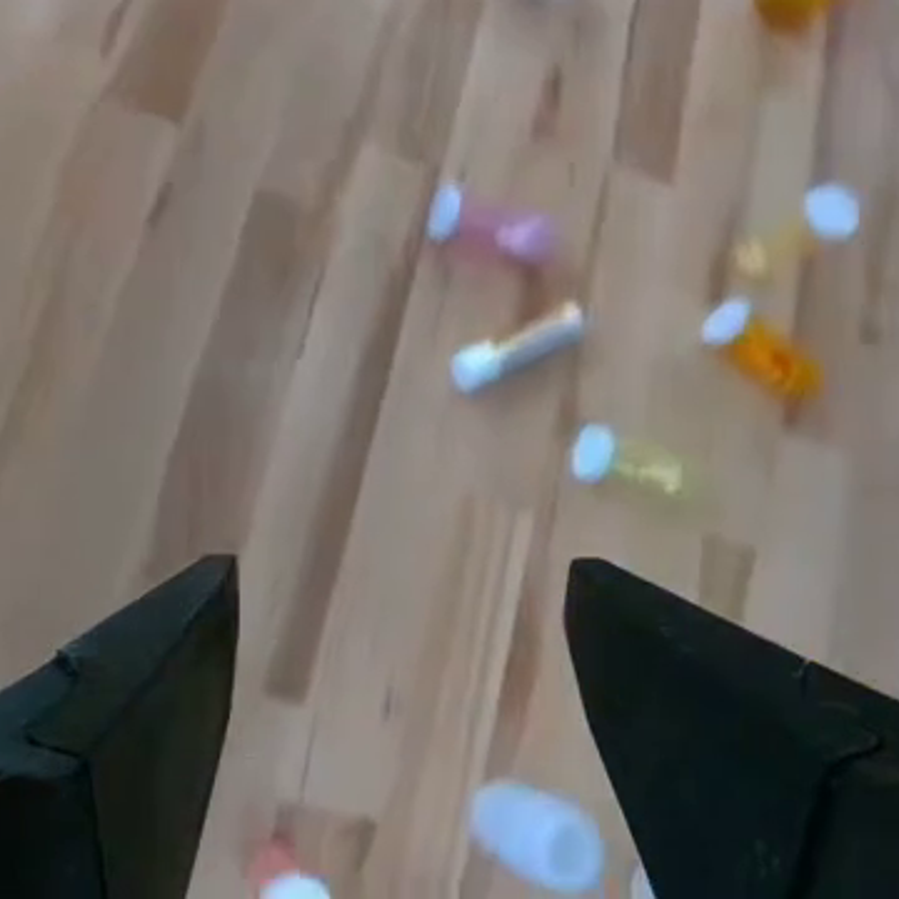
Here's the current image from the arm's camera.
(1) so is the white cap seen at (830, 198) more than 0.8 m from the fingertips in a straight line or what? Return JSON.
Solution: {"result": false}
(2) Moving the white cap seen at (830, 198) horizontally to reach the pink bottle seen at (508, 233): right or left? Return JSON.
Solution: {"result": "left"}
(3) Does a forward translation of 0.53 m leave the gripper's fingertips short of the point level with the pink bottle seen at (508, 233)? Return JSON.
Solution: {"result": false}
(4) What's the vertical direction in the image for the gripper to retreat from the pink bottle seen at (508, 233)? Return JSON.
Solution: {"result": "down"}
